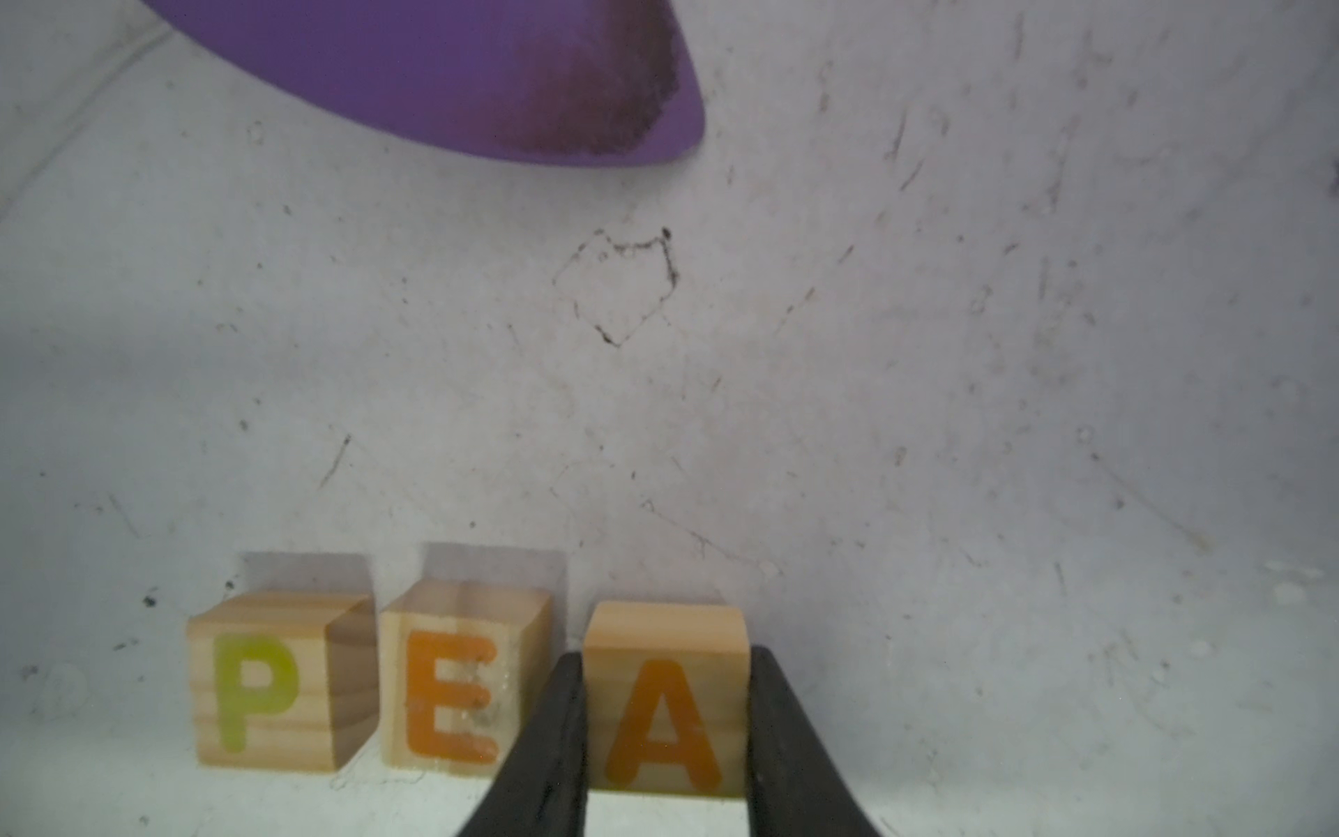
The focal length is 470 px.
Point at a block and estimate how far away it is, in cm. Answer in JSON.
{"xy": [662, 695], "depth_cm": 8.4}
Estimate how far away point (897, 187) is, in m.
0.090
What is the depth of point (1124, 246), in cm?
8.7
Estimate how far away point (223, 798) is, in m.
0.114
